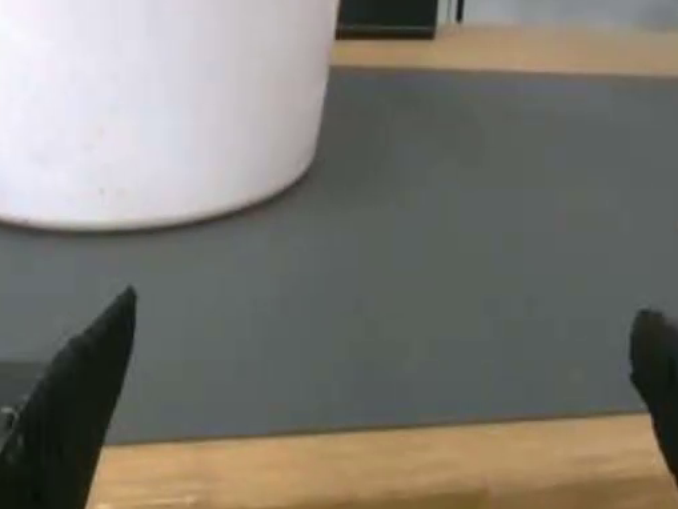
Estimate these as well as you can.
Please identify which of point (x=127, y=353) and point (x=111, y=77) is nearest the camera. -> point (x=127, y=353)
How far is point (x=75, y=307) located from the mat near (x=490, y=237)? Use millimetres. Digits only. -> 167
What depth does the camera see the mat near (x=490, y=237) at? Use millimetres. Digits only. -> 279
